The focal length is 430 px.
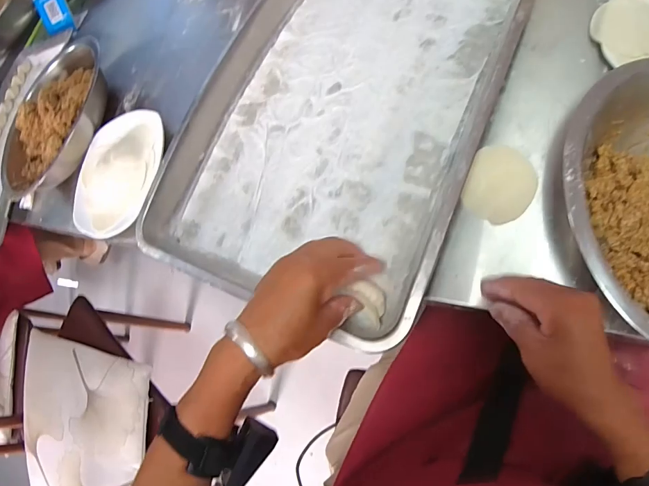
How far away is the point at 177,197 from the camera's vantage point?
49.7 cm

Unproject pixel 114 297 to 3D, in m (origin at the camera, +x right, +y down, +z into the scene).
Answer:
(-0.741, 0.164, 1.357)

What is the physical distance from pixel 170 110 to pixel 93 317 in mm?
475

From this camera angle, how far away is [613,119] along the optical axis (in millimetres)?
328

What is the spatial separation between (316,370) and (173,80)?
76.3cm

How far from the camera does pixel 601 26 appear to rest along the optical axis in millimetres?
376

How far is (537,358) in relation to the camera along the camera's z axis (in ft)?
0.88

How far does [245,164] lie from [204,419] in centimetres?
29.7

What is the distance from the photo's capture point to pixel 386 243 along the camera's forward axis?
16.30 inches

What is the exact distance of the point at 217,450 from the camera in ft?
0.98

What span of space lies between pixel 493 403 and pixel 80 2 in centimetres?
119.8

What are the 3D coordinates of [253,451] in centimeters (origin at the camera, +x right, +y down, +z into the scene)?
(-6.7, 17.3, 33.2)

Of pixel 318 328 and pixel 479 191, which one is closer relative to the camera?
pixel 318 328

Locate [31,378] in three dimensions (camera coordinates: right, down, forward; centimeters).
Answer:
(-65.0, 25.5, 72.9)

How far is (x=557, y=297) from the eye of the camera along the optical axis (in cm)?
26.2

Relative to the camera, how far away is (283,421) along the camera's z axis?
1046mm

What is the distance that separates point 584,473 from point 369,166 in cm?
35.7

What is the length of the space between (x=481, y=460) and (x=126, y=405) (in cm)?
60.9

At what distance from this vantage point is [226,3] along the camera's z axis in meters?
0.60
